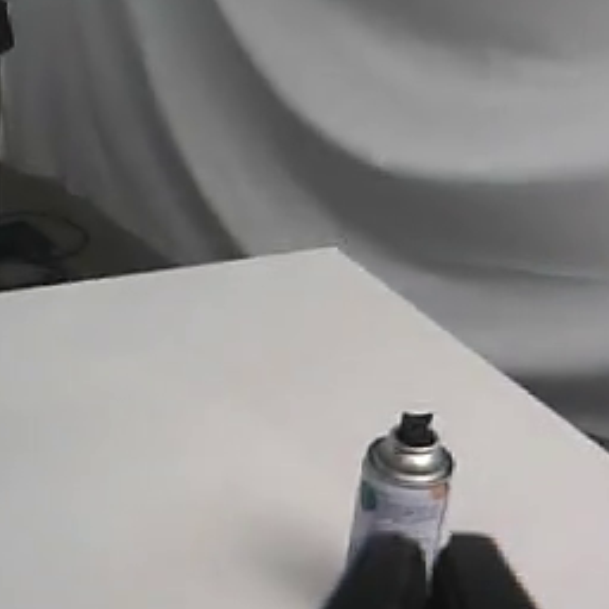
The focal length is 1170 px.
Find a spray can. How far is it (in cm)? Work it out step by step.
Pixel: (405, 469)
Opposite edges: (360, 482), (447, 493)
Size in the image = sqrt((447 - 360)**2 + (493 - 482)**2) = 88 px
Physical size ~ 5.4 cm
Distance = focal length * physical size / size in the image = 1170 * 5.4 / 88 = 71.8 cm
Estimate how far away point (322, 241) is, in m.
1.699
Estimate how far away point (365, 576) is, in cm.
10.5
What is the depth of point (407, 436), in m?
0.718
